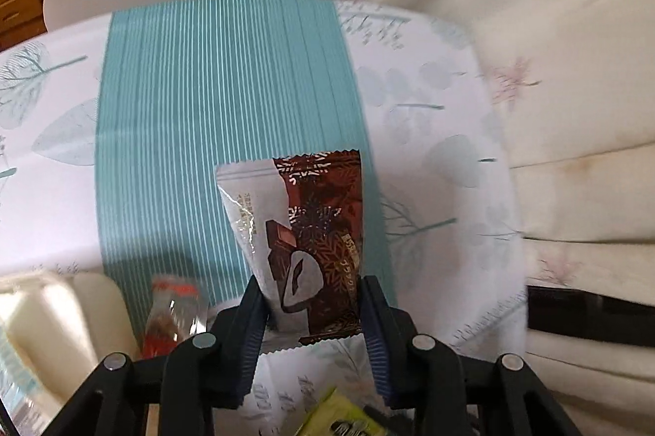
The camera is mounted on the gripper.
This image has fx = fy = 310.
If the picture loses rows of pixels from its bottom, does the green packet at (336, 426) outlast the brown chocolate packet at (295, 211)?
no

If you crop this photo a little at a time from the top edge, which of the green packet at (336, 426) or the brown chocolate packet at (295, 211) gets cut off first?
the brown chocolate packet

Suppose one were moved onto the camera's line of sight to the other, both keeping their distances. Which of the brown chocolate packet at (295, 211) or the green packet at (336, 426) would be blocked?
the green packet

